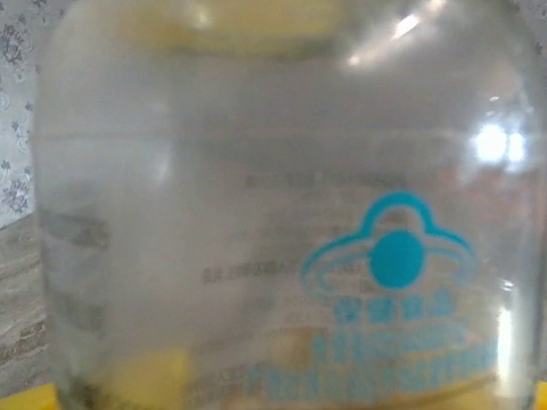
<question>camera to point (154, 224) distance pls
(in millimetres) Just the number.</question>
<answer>41</answer>
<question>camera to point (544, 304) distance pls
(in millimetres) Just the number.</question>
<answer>432</answer>
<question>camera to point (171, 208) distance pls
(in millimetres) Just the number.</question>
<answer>41</answer>
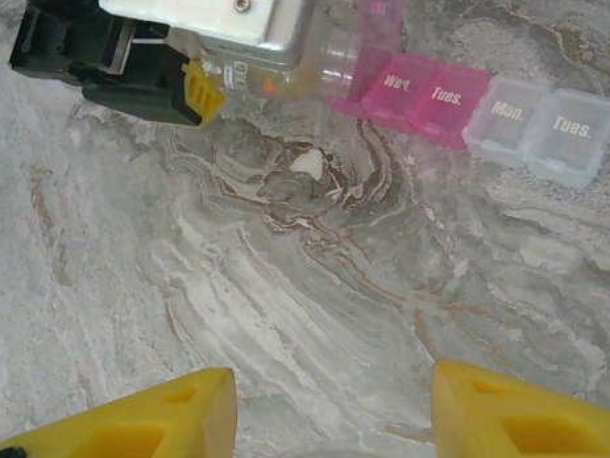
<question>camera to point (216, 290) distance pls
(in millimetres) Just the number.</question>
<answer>274</answer>
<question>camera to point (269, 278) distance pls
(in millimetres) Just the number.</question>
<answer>265</answer>
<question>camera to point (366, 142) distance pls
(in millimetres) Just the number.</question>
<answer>279</answer>
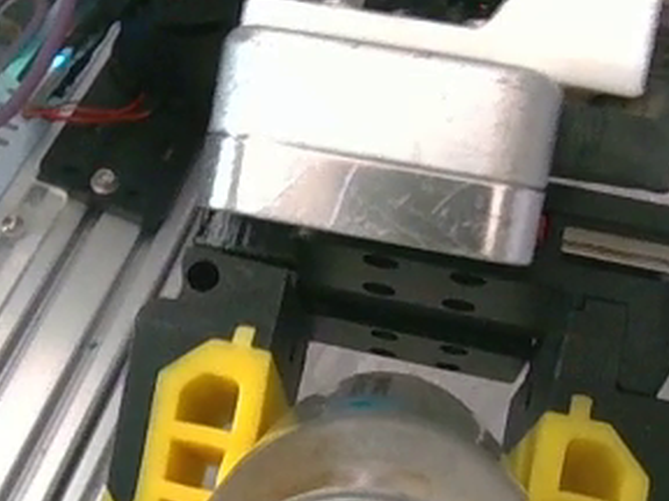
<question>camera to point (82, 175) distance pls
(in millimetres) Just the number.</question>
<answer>467</answer>
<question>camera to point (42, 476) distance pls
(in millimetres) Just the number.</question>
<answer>396</answer>
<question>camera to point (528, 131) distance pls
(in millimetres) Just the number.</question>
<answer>105</answer>
